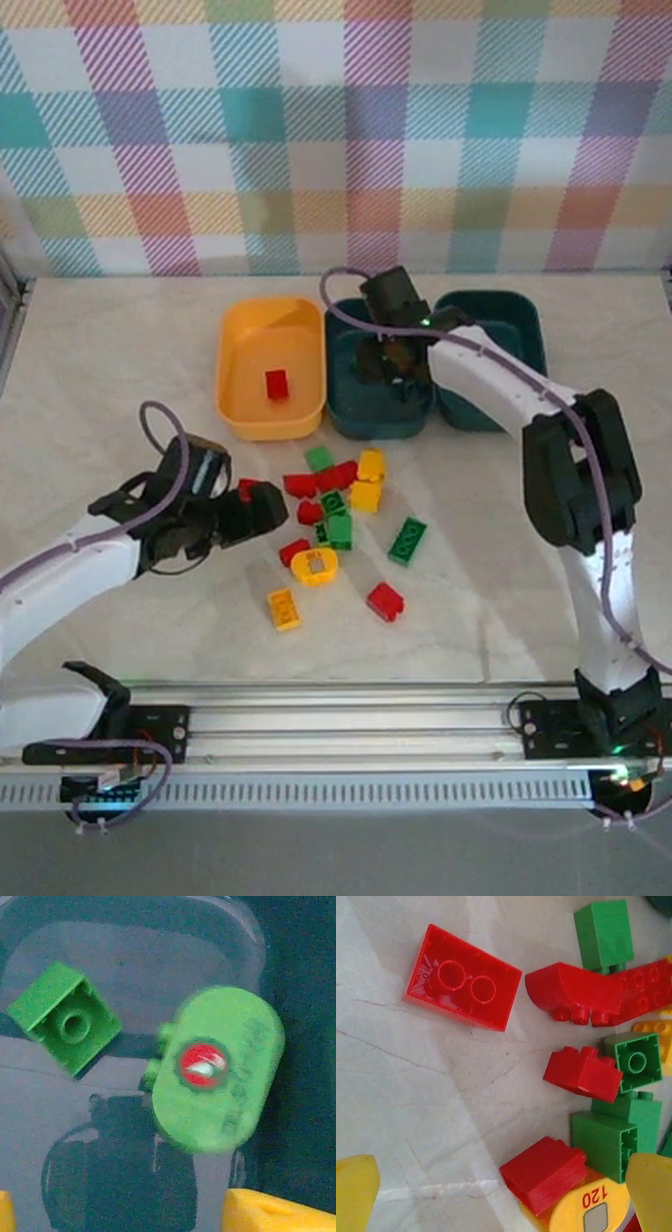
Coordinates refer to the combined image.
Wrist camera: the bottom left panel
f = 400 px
[request] From the wrist camera, does the green brick near 65,1017 show up left or right of the gripper? Answer in JSON.
[reply] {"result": "left"}
[request] Still short of the green brick near 65,1017 after the jaws advance 200 millimetres straight ahead? Answer in JSON.
[reply] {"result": false}
[request] How far above or below the gripper's pointing line is the green brick near 65,1017 in the wrist camera image, in mm? Answer in JSON. Count up as positive.
[reply] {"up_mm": 18}
